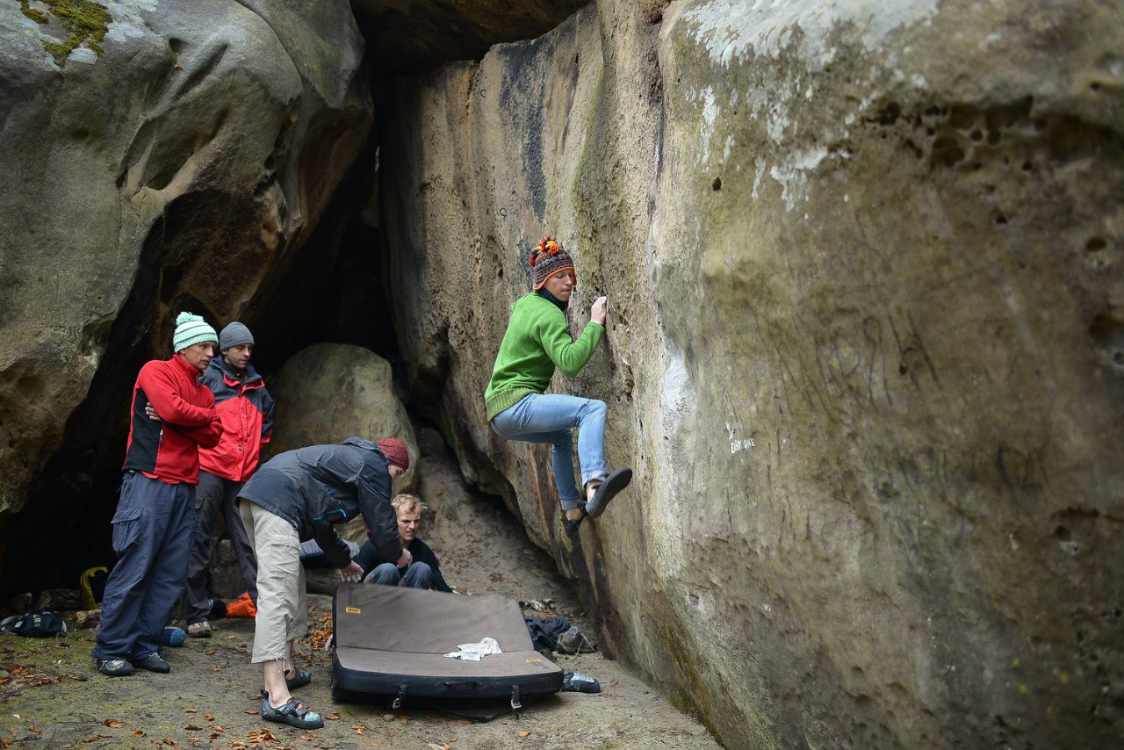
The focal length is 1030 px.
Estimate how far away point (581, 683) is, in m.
5.99
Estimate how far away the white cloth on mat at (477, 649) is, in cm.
607.0
